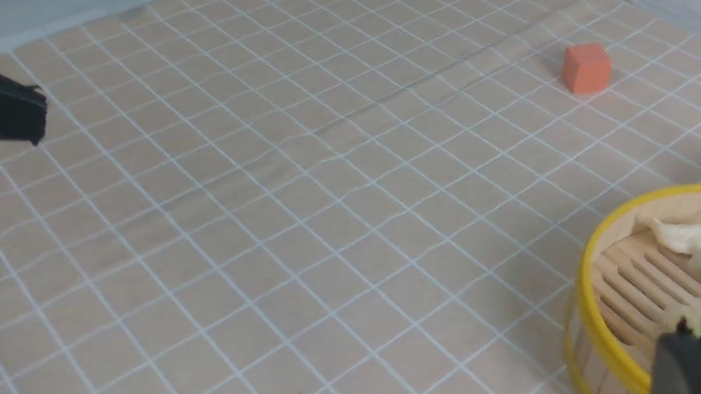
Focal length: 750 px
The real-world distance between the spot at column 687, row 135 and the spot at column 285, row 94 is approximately 0.406 m.
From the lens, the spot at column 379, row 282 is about 0.590 m away.
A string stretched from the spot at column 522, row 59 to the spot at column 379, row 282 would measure 0.365 m.
